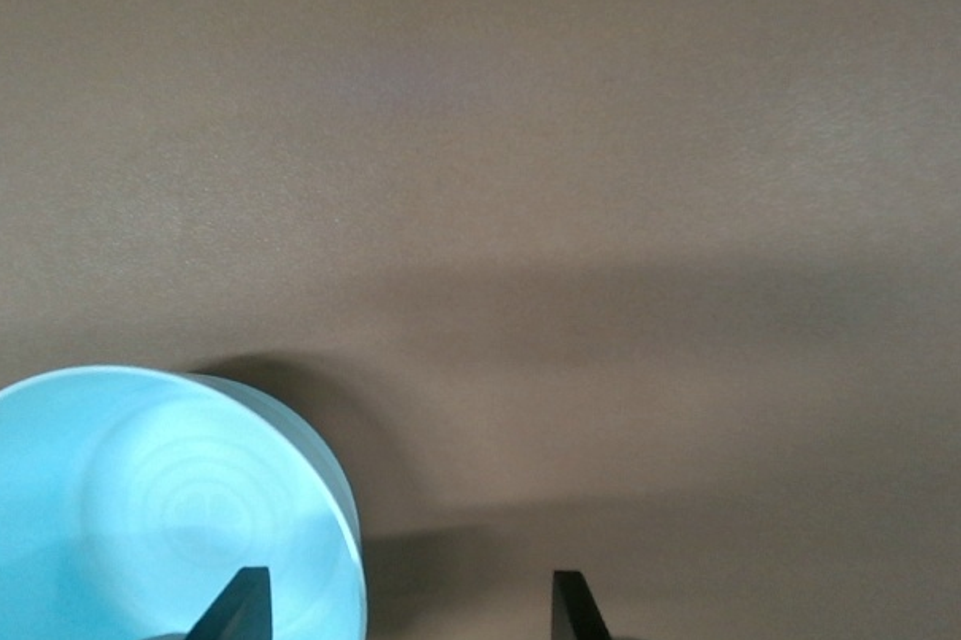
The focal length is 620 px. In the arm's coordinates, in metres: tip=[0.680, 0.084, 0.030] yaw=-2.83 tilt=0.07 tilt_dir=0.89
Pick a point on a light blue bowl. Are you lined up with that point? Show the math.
Light blue bowl: at (111, 491)
Going straight down, the gripper lands at: (427, 543)
Error right in the picture ≈ -0.096 m
Error up in the picture ≈ 0.021 m
Picture right, in the arm's axes = (cos(yaw), sin(yaw)) = (cos(-2.83), sin(-2.83)) = (-0.952, -0.307)
Picture up, in the arm's axes = (-sin(yaw), cos(yaw)) = (0.307, -0.952)
Move = error right × picture right + error up × picture up = -0.096 × (-0.952, -0.307) + 0.021 × (0.307, -0.952) = (0.098, 0.009) m
Target = tip + move = (0.680, 0.084) + (0.098, 0.009) = (0.778, 0.093) m
Distance to move = √(0.098² + 0.009²) = 0.098 m
Lined up (within 0.02 m)? 0.098 ≥ 0.02, so no
